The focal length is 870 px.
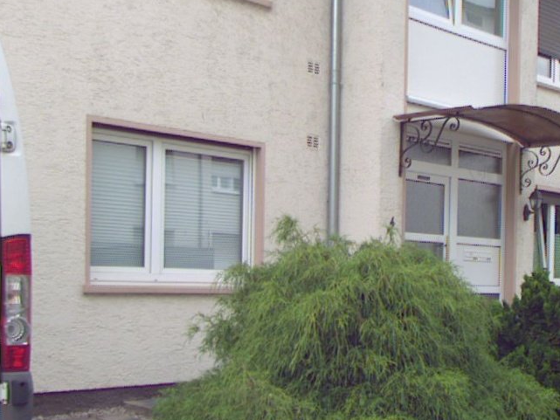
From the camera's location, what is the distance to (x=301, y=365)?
4505 millimetres

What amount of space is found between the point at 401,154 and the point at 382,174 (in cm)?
35

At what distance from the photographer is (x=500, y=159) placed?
1062 centimetres

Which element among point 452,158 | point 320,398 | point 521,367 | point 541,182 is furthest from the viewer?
point 541,182

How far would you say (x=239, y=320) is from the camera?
5.07m

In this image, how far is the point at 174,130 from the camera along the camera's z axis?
26.5 feet

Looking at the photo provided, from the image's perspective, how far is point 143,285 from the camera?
7684mm

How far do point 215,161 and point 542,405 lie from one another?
6290 mm

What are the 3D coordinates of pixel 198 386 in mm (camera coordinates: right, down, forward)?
(-473, 988, 4984)

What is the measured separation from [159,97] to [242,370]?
4.02 m

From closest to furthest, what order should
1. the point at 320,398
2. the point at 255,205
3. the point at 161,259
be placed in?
the point at 320,398, the point at 161,259, the point at 255,205

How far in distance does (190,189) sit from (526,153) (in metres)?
4.38

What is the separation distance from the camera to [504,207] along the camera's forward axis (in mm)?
10412

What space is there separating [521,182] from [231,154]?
382 cm

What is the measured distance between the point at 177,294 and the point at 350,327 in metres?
3.65

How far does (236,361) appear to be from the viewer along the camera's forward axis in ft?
13.5

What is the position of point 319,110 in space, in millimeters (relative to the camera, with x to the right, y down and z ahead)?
(421, -989, 9223)

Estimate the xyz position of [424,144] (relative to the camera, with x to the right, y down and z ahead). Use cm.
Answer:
(157, -68, 949)

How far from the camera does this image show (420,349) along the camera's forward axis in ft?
14.7

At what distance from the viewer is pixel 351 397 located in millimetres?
4320

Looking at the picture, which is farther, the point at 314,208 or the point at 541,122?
the point at 541,122

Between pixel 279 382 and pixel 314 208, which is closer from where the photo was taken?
pixel 279 382

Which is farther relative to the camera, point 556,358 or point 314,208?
point 314,208
